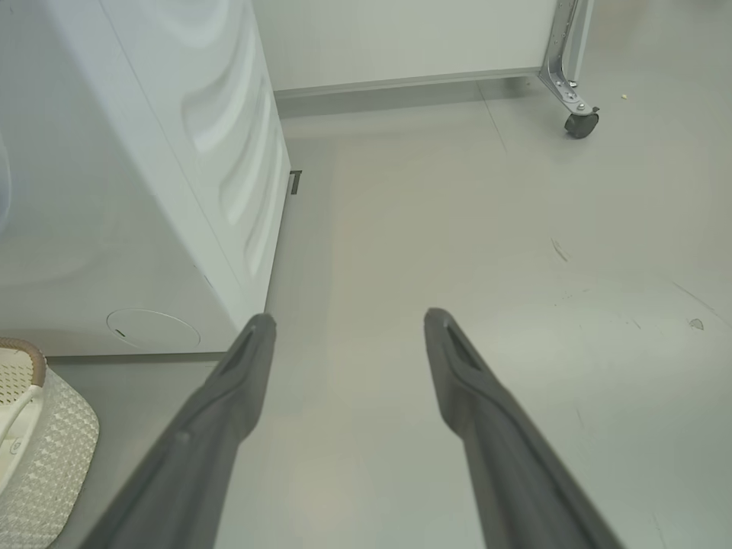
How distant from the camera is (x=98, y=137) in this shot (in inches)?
9.91

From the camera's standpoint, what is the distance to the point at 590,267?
583mm

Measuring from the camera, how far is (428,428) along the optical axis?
1.479 ft

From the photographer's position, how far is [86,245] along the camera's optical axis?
1.096 ft

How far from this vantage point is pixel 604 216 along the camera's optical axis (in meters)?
0.65

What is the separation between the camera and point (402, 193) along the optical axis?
73.1 centimetres

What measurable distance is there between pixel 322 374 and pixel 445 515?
0.696ft

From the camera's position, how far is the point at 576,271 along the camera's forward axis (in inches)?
22.90

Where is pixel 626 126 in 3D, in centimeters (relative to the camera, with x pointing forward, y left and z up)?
(81.2, -55.5, 31.4)

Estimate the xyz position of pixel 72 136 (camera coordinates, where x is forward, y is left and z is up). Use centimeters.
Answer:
(24.9, 20.2, 9.6)

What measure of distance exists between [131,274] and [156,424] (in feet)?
0.74

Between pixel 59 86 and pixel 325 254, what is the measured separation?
447 mm

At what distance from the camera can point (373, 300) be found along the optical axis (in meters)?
0.57

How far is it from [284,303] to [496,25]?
72.7cm

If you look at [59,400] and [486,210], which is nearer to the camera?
[59,400]

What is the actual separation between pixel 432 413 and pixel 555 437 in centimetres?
13.8

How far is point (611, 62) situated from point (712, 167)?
1.515 ft

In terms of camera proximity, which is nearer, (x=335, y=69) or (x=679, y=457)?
(x=679, y=457)

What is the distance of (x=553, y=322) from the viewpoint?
1.731 feet

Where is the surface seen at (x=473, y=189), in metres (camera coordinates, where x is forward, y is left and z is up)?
(0.721, -0.202, 0.159)

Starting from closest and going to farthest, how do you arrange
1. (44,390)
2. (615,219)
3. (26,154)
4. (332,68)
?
(26,154)
(44,390)
(615,219)
(332,68)

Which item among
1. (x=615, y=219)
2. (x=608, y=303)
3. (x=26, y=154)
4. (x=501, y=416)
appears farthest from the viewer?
(x=615, y=219)

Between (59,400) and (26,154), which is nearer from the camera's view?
(26,154)
